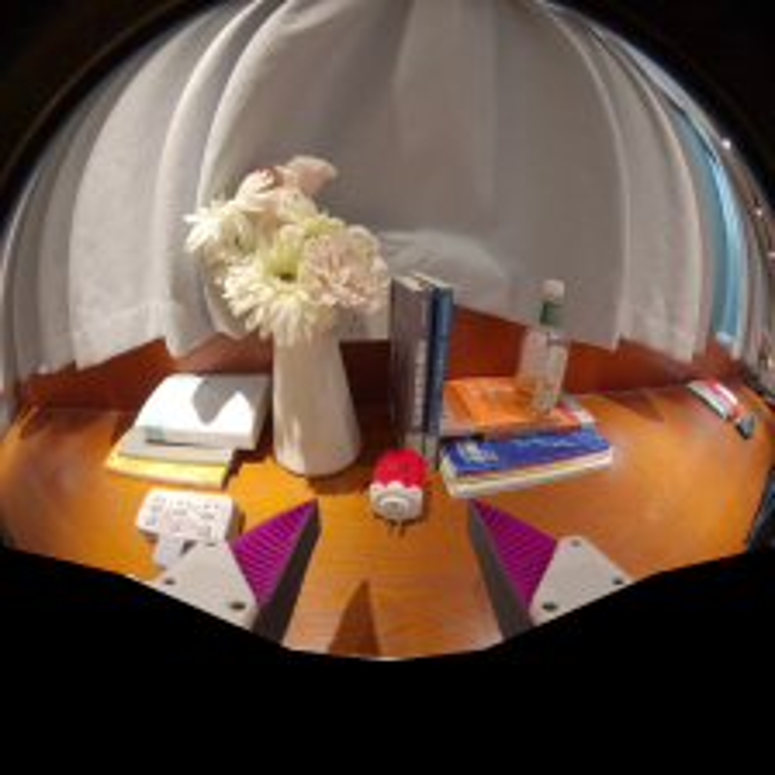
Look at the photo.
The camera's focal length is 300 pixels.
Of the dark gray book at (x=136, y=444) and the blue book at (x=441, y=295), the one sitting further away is the dark gray book.
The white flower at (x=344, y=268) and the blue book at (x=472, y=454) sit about 28.6cm from each other.
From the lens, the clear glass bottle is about 38.2cm away.
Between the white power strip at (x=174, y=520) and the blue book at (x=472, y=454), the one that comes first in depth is the white power strip.
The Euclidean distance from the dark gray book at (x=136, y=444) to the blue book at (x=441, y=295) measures 52.1cm.
